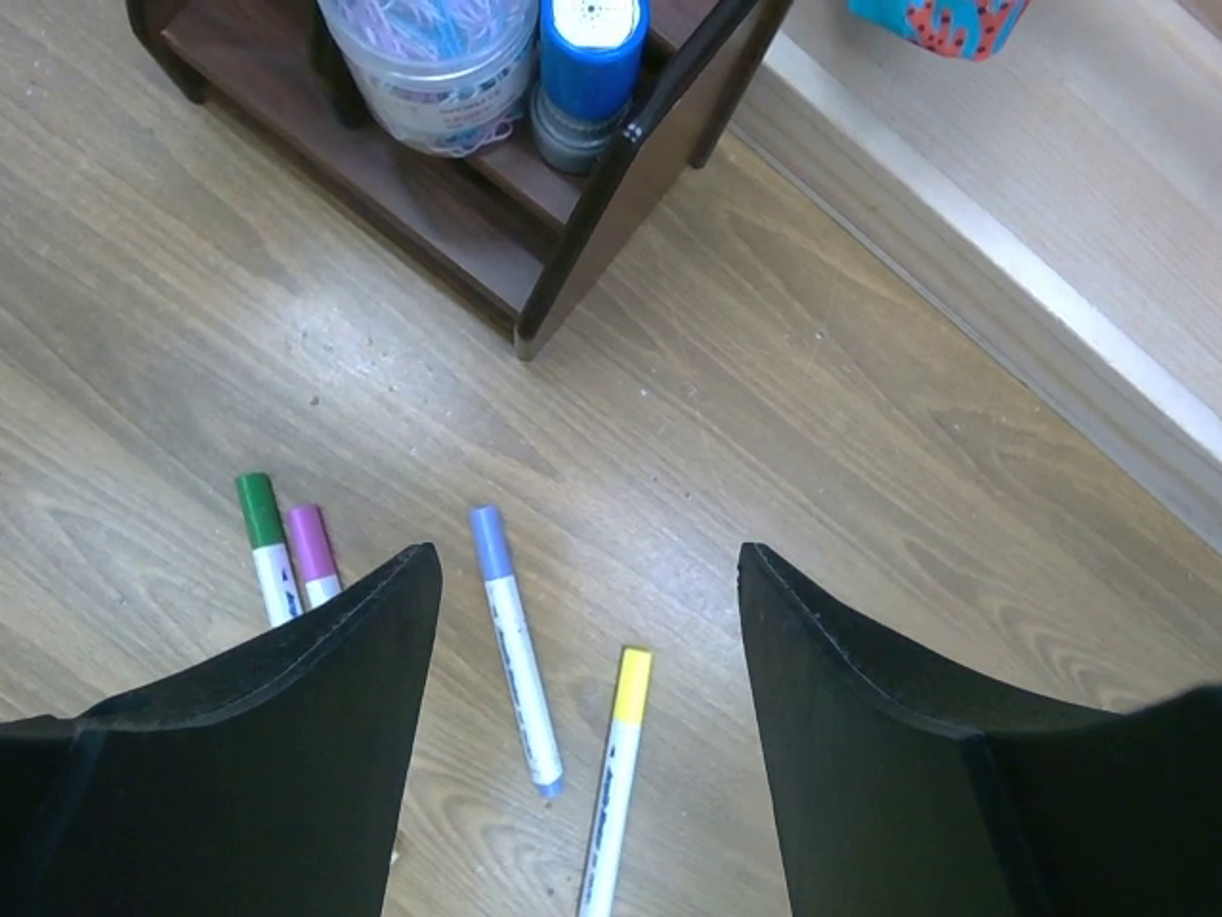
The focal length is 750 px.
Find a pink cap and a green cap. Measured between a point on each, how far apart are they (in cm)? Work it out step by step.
Pink cap: pixel (308, 533), depth ≈ 30.2 cm
Green cap: pixel (260, 511), depth ≈ 30.1 cm
Offset in the image plane ≈ 2.1 cm
Depth offset = 30.2 - 30.1 = 0.1 cm
Distance = √(offset in the image plane² + depth offset²) = √(2.1² + 0.1²) = 2.1 cm
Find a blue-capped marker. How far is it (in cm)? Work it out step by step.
Location: (524, 679)
Edges: (482, 506), (552, 798)
Size in pixels = √((552 - 482)² + (798 - 506)²) = 300 px
Physical size ≈ 12.4 cm
Distance = focal length × physical size / size in pixels = 750 × 12.4 / 300 = 31.0 cm
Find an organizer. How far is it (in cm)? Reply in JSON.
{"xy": [520, 234], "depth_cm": 28.6}
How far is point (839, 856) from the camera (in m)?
0.084
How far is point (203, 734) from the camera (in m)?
0.066
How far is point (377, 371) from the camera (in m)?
0.320
